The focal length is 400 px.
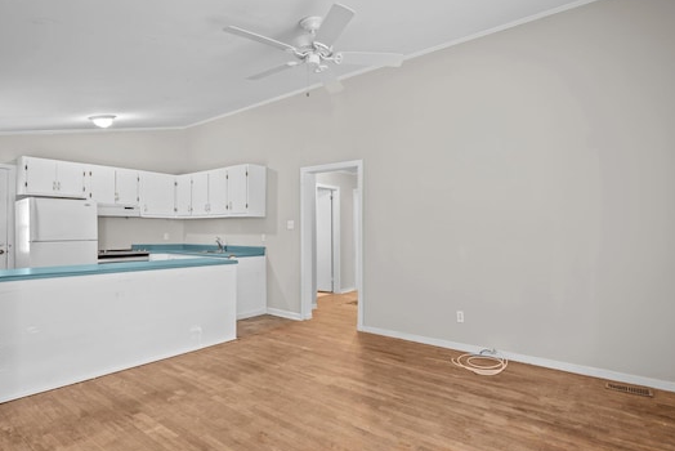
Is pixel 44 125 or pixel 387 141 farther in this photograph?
pixel 44 125

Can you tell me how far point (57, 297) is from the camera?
3183 millimetres

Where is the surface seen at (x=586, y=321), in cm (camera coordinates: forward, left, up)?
(333, -208, -80)

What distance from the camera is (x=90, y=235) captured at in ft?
18.6

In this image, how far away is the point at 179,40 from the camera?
351 centimetres

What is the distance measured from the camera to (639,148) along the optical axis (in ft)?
10.2

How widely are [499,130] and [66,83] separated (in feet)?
14.2

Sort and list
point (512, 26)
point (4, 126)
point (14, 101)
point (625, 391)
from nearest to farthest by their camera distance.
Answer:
point (625, 391)
point (512, 26)
point (14, 101)
point (4, 126)

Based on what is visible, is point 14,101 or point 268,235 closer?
point 14,101

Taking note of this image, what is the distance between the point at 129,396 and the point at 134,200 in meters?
4.10

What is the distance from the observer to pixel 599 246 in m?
3.28

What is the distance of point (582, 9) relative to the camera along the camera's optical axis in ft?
11.0

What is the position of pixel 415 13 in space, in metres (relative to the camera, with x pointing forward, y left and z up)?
(3.40, -0.66, 1.79)

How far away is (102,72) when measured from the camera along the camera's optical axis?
13.1ft

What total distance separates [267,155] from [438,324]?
339 centimetres

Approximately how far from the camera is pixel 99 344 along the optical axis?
341 centimetres

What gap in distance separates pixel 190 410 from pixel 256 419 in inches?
19.8

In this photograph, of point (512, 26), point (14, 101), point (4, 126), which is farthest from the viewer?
point (4, 126)

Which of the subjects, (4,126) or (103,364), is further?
(4,126)

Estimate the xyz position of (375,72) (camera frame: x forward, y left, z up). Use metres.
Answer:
(4.67, -0.44, 1.77)

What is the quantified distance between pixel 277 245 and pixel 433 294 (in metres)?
2.47

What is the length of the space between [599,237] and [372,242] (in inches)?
88.7

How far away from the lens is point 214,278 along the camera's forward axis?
4.30 m
